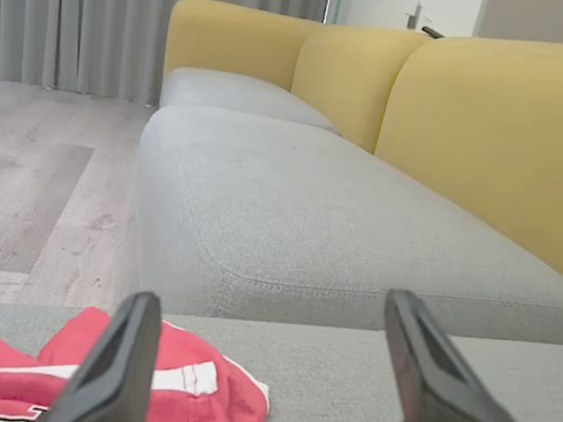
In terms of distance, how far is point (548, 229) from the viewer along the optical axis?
931 millimetres

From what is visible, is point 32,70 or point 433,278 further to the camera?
point 32,70

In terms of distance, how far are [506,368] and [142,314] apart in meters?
0.393

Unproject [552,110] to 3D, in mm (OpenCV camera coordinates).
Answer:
(462, -170, 988)

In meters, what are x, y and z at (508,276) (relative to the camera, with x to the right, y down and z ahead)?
(0.294, 0.086, 0.733)

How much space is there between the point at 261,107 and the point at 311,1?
1.951m

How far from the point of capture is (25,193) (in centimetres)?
162.3

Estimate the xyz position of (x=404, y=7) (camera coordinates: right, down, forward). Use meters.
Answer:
(0.511, -0.848, 2.445)

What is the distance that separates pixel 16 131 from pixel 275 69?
3.996 ft

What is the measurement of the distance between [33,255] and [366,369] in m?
1.083

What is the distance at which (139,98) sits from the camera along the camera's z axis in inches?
140.89

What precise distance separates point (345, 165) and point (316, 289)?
53.7cm

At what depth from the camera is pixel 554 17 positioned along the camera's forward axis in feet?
5.016

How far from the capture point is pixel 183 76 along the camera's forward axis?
2398 millimetres

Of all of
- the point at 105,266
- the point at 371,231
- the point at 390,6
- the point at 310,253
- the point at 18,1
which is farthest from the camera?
the point at 18,1

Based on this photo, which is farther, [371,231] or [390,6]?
[390,6]

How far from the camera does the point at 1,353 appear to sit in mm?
254

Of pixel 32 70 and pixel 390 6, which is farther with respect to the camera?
pixel 32 70

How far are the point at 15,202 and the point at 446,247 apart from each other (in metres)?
1.254

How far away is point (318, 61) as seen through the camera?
2406 mm

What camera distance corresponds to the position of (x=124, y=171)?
6.785ft

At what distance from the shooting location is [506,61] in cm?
118.5

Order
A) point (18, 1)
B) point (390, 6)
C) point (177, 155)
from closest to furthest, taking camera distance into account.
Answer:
point (177, 155)
point (390, 6)
point (18, 1)
